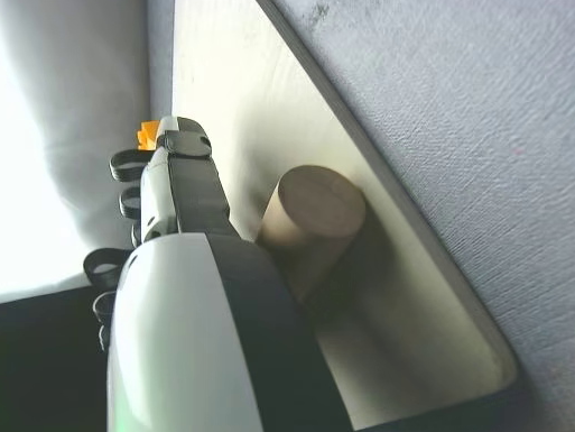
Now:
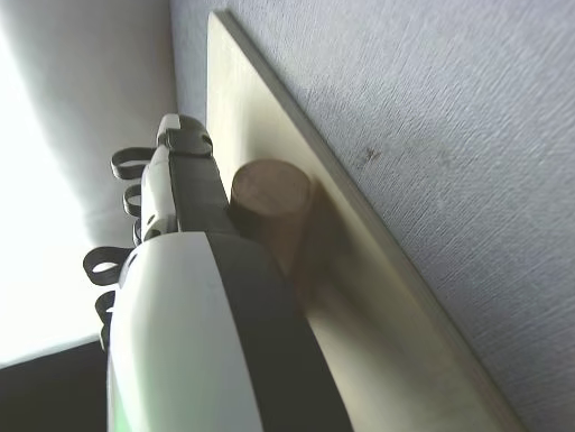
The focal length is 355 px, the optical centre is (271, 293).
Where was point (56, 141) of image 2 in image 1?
[18, 56]
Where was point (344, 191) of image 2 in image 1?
[296, 52]
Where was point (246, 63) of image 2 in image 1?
out of view
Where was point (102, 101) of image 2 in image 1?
[69, 16]
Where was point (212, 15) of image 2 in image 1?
out of view
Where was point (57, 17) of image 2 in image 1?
out of view
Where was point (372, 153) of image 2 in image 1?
[323, 7]
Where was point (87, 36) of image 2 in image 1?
out of view
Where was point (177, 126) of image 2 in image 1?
on the gripper
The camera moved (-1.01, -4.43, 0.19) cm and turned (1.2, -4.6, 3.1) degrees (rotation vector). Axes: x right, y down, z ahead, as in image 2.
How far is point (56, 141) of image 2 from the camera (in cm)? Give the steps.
In image 1: (18, 56)
Lens distortion: too large to triangulate
Depth by eye ≈ 27.3 cm
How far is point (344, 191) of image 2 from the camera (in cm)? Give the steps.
In image 1: (296, 52)
Lens distortion: small
Corrected for the turn = (296, 52) rotated by (-1.2, 4.6, -3.1) degrees = (311, 59)
Shift in y = 59 − 191 = -132 px
Pixels from centre = 59 − 293 = -234 px
Depth = (focal length × move down − pixels from centre × move ahead) ÷ shift = (355 × (-4.43) − (-234) × 0.19) ÷ (-132) = (-1572.65 − (-44.46)) ÷ (-132) = -1528.19 ÷ (-132) = 11.6 cm
